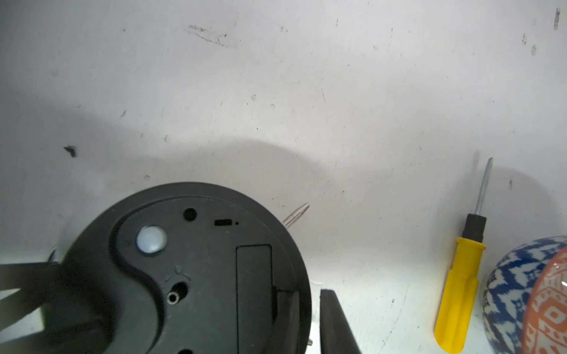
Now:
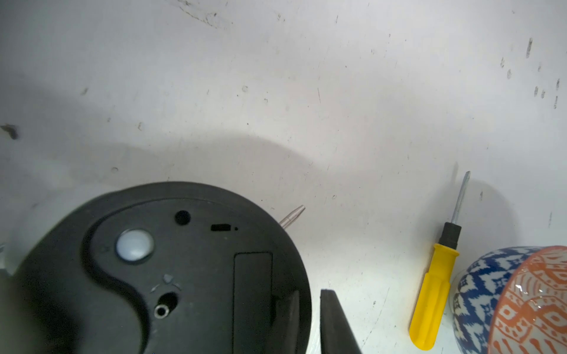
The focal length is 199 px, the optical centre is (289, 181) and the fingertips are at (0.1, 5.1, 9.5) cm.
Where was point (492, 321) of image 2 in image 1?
[524, 317]
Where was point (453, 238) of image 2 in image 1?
[478, 231]
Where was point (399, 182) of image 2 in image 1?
[412, 175]
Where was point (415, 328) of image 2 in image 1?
[440, 329]
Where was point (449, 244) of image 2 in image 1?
[474, 237]
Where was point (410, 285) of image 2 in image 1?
[432, 283]
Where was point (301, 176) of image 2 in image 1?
[309, 174]
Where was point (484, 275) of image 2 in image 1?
[514, 268]
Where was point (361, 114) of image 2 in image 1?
[365, 111]
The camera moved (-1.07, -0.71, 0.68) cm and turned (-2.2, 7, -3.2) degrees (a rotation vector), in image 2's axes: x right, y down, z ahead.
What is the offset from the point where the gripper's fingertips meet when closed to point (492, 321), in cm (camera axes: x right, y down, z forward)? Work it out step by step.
Same point in image 1: (524, 317)
Lens distortion: small
Without the rotation = (524, 317) rotated by (2.2, -7, 3.2) degrees = (462, 302)
Parallax in x = 462 - 492 = -30 px
Pixels from centre = 462 - 289 = 173 px
Depth = (focal length * move right - pixels from centre * move ahead) / parallax = (199 * (-1.07) - 173 * 0.68) / (-30) = (-212.93 - 117.64) / (-30) = -330.57 / (-30) = 11.0 cm
Right of the camera ≈ 11.3 cm
Down from the camera ≈ 7.3 cm
From the fingertips = (right, down, depth) - fingertips = (11.3, 7.3, 11.0) - (0.1, 5.1, 9.5) = (11.2, 2.2, 1.5) cm
If I closed now, would that point be between the fingertips? no
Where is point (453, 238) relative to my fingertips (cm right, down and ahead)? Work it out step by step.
Same point in image 1: (478, 231)
Lens distortion: small
Without the rotation = (478, 231) rotated by (2.2, -7, 3.2) degrees = (433, 227)
Parallax in x = 433 - 453 = -20 px
Pixels from centre = 433 - 289 = 144 px
Depth = (focal length * move right - pixels from centre * move ahead) / parallax = (199 * (-1.07) - 144 * 0.68) / (-20) = (-212.93 - 97.92) / (-20) = -310.85 / (-20) = 15.5 cm
Right of the camera ≈ 12.8 cm
Down from the camera ≈ 4.2 cm
From the fingertips = (right, down, depth) - fingertips = (12.8, 4.2, 15.5) - (0.1, 5.1, 9.5) = (12.7, -0.9, 6.0) cm
If I closed now, would that point be between the fingertips? no
